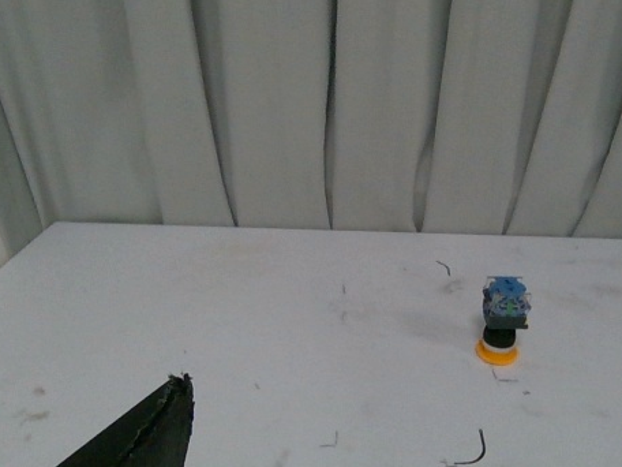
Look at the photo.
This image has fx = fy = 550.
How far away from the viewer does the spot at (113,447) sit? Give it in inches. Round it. 3in or so.
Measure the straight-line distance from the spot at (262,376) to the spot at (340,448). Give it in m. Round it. ~0.11m
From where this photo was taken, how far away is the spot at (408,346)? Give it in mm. Roughly 507mm from the viewpoint.
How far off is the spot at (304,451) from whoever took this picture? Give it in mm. It's about 403mm away.
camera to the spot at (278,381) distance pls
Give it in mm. 473mm, roughly.
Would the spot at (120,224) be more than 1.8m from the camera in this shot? no
